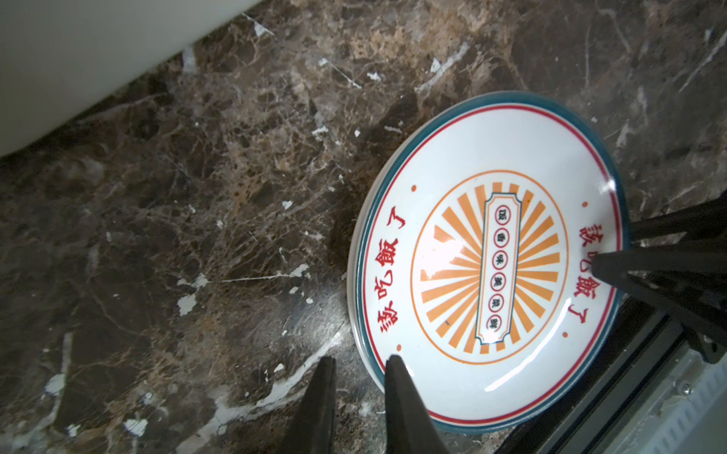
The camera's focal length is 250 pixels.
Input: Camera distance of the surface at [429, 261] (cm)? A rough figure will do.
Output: 14cm
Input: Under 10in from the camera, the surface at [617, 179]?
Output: Yes
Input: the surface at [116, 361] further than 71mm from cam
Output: Yes
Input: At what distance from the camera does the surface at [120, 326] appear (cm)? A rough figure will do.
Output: 12cm
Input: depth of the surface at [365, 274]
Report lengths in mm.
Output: 124mm
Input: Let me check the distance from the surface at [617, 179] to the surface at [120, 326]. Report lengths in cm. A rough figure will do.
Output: 28cm
